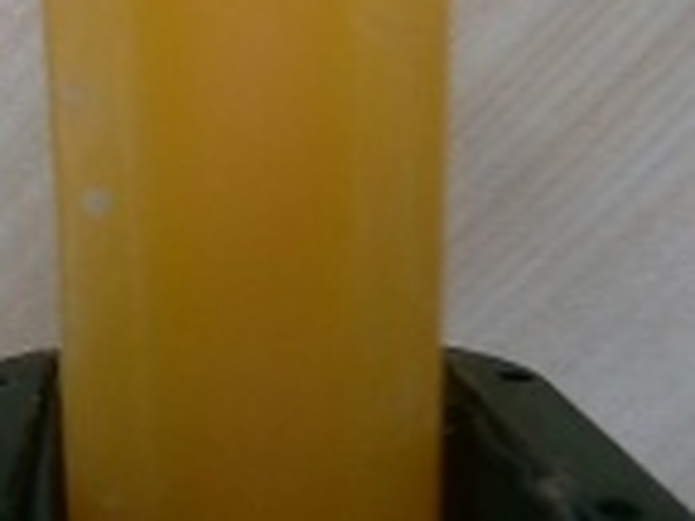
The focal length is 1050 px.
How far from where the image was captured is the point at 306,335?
74mm

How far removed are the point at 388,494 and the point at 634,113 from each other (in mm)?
92

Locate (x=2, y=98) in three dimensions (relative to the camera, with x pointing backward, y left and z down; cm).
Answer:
(-13.6, 4.6, -2.2)

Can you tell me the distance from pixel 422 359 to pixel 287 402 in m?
0.012

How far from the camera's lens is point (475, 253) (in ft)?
0.503

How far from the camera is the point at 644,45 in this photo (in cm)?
15.4

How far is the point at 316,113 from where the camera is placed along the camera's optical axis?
73mm

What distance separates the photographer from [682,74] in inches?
6.15

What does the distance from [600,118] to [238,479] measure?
0.097 m

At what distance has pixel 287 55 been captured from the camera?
0.072 meters

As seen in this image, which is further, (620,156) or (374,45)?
(620,156)

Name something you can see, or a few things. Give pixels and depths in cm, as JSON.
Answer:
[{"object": "block", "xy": [248, 262], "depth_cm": 7.3}]

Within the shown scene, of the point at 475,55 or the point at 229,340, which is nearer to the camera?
the point at 229,340

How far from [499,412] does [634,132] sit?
0.077 metres

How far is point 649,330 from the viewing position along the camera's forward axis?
16.1cm

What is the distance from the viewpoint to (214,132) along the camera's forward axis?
2.83 inches

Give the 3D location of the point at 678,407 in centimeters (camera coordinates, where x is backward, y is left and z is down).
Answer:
(-16.3, -4.8, 2.2)
